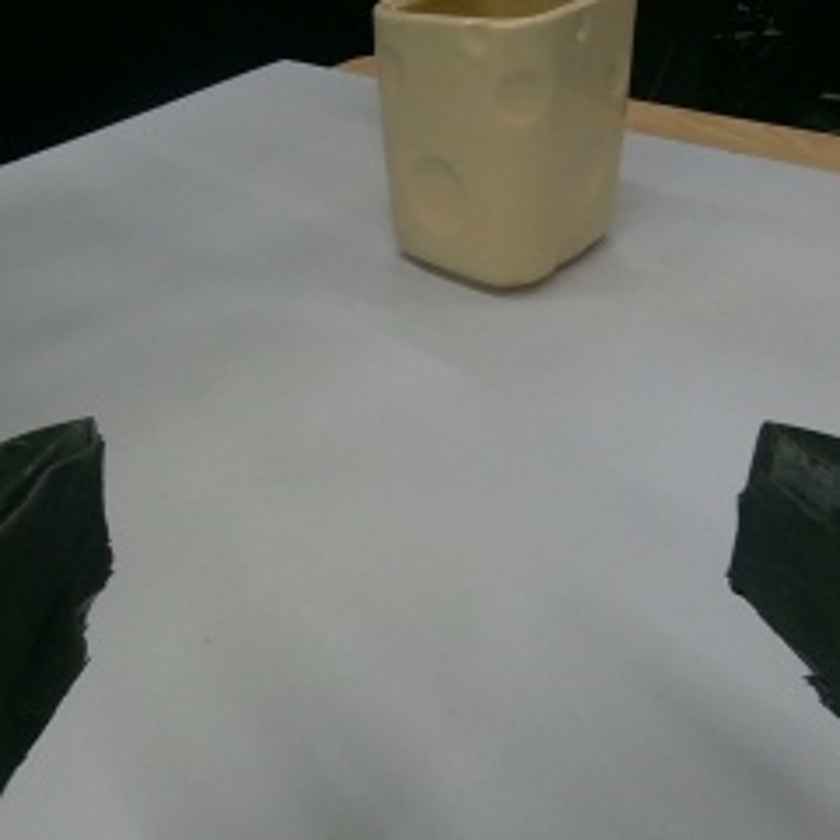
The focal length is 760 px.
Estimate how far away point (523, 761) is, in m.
0.175
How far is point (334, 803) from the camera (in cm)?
17.3
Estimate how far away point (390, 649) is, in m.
0.202
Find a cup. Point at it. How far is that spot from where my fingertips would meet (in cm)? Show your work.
Where the fingertips would meet: at (401, 463), depth ~ 11.2 cm
Cup: at (505, 71), depth ~ 26.4 cm
Ahead = object depth - fingertip depth = 26.4 - 11.2 = 15.2 cm
Right of the fingertips ~ 4.8 cm
Down from the fingertips ~ -12.8 cm
Total distance = sqrt(ahead**2 + right**2 + down**2) = sqrt(15.2**2 + 4.8**2 + (-12.8)**2) = 20.4 cm
